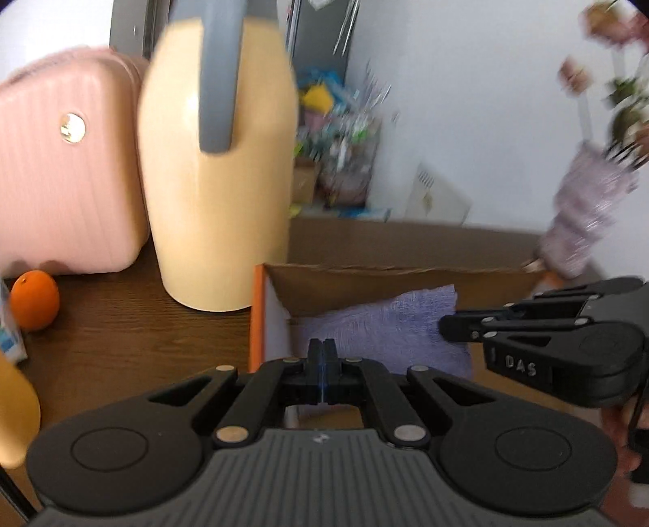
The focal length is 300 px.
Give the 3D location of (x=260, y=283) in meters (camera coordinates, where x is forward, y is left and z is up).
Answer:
(0.217, 0.045, -0.009)

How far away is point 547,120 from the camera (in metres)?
0.634

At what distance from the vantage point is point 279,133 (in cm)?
20.9

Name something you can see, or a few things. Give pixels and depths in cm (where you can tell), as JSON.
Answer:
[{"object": "purple knitted cloth", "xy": [390, 328]}, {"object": "tall yellow jug", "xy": [219, 170], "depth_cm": 19.8}, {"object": "table", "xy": [122, 337], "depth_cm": 23.6}, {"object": "orange", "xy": [35, 300]}, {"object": "open cardboard box", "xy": [365, 280], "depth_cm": 26.2}, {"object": "pink suitcase", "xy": [61, 170]}]

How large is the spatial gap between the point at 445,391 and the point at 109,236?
1.035ft

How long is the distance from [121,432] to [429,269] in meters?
0.266

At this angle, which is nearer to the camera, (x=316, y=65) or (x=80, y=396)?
(x=80, y=396)

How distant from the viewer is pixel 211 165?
19.3 centimetres

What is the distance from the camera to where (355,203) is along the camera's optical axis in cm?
205.7

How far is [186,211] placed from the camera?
21.7 cm

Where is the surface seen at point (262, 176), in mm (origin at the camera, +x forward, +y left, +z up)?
(218, 45, 71)

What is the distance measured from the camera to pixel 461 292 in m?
0.296

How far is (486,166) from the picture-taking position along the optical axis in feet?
3.084

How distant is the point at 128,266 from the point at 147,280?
0.039 meters

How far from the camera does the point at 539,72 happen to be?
602 mm

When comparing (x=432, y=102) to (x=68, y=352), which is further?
(x=432, y=102)

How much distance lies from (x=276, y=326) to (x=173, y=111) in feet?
0.568

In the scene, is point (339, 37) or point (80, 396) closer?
point (80, 396)
